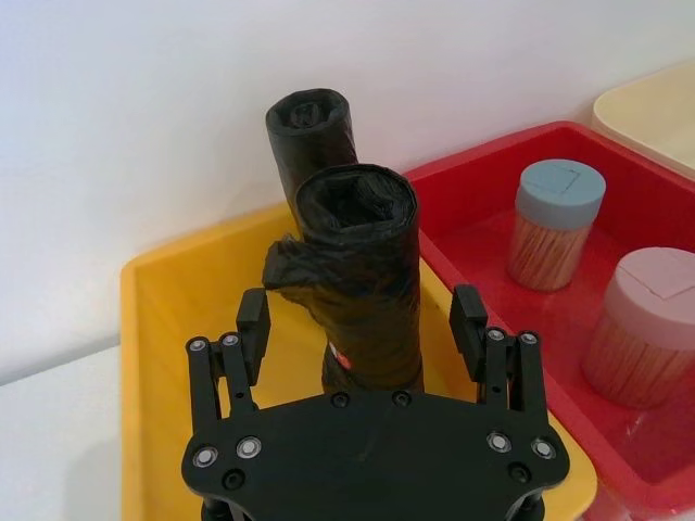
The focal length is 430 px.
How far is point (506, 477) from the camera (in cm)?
9.9
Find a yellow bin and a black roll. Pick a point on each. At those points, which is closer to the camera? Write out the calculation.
Yellow bin: at (181, 290), depth: about 31.1 cm
Black roll: at (351, 270), depth: about 13.5 cm
Depths: 13.5 < 31.1
Closer to the camera: black roll
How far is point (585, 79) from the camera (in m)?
0.351
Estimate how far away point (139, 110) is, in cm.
23.8
